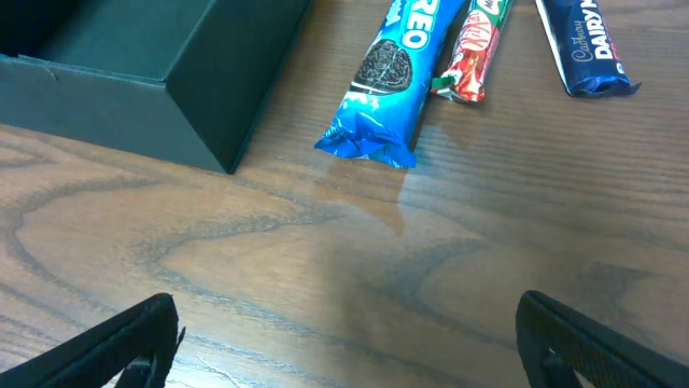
Can you tell how far the surface at (600,232) is from the camera? Tell me briefly. -> The surface at (600,232) sits 0.184 meters from the camera.
Can you tell how far the surface at (351,263) is from the camera? Tell me briefly. -> The surface at (351,263) sits 0.185 meters from the camera.
Can you tell how far the surface at (34,80) is from the camera? Tell me briefly. -> The surface at (34,80) sits 0.174 meters from the camera.
Can you tell how far the surface at (536,39) is from the camera? Tell me briefly. -> The surface at (536,39) sits 0.247 meters from the camera.
Can you tell how far the surface at (522,154) is from the camera? Tell me briefly. -> The surface at (522,154) sits 0.208 meters from the camera.
Can you tell how far the surface at (299,37) is from the camera? Tell me briefly. -> The surface at (299,37) sits 0.262 meters from the camera.
What depth would a depth sensor at the camera report for the surface at (333,236)? Tell me briefly. -> The distance from the camera to the surface at (333,236) is 0.192 meters.
